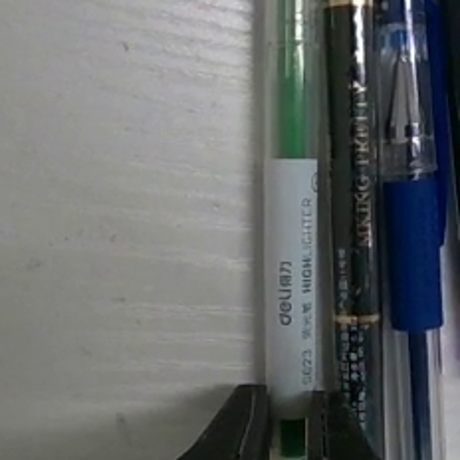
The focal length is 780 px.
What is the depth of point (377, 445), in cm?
15.4
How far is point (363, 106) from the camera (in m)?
0.14
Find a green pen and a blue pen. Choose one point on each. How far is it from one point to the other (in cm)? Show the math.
Green pen: at (292, 123), depth ≈ 14.0 cm
Blue pen: at (407, 151), depth ≈ 14.4 cm
Gap across the image ≈ 2.2 cm
Depth gap = 14.4 − 14.0 = 0.4 cm
Total distance = √(gap across the image² + depth gap²) = √(2.2² + 0.4²) = 2.2 cm
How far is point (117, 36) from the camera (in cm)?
13.2
